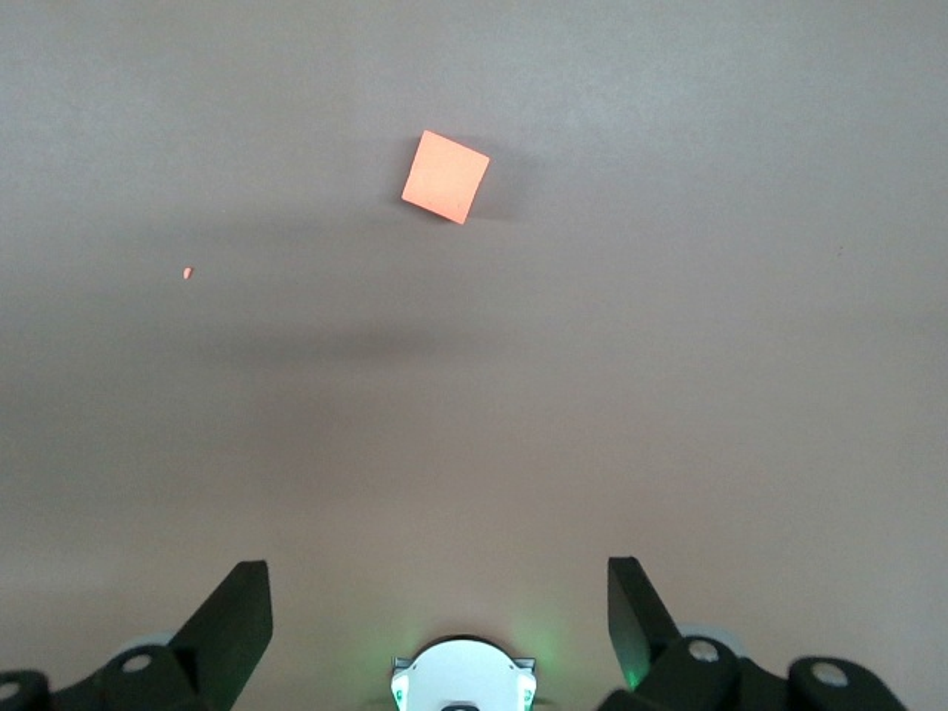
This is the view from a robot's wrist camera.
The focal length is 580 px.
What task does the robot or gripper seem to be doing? Probably reaching to pick up a block.
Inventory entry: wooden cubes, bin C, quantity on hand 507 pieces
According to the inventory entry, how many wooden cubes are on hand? 507 pieces
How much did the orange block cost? Can't tell from the photo.
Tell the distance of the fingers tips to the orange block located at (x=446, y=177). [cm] About 39.3 centimetres.
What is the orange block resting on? The orange block is on a plain grey surface.
